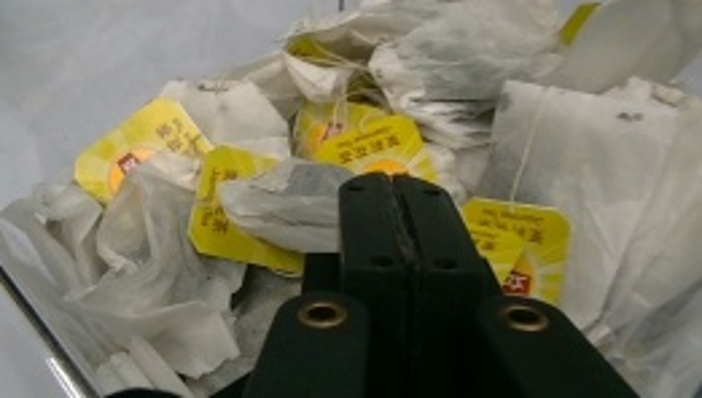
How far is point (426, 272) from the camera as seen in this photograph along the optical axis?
0.079 meters

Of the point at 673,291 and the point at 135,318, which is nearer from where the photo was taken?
the point at 135,318

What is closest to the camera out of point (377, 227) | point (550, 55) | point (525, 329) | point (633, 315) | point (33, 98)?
point (525, 329)

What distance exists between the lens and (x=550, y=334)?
6.8 cm

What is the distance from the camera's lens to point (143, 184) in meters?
0.134

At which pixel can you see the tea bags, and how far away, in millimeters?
(525, 138), 143 millimeters

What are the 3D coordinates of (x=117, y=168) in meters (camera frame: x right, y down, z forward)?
(-0.057, -0.008, 0.142)

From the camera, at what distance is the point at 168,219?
0.131 m

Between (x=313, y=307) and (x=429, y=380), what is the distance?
20 mm

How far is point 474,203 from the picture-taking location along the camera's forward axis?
147 millimetres

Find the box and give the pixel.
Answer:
(106, 20)

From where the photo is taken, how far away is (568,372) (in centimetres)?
6.2

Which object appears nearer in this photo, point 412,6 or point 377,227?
point 377,227

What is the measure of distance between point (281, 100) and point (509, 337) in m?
0.115

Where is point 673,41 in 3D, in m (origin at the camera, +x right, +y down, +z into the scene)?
(0.081, -0.039, 0.147)

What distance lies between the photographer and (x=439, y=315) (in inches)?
3.12

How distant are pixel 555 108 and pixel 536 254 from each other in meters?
0.035

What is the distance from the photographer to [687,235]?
12.9 centimetres

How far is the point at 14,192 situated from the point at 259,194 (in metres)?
0.141
